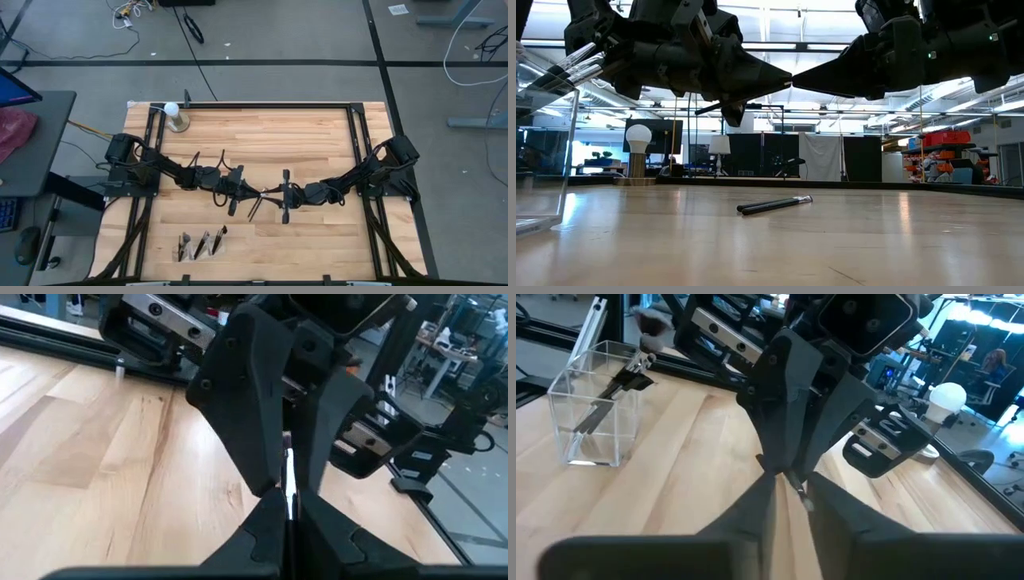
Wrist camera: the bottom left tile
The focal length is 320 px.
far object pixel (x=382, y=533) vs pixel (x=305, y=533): pixel (x=382, y=533)
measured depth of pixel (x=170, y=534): 256 millimetres
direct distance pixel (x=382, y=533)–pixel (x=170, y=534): 225 millimetres
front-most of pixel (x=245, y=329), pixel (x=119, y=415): pixel (x=245, y=329)
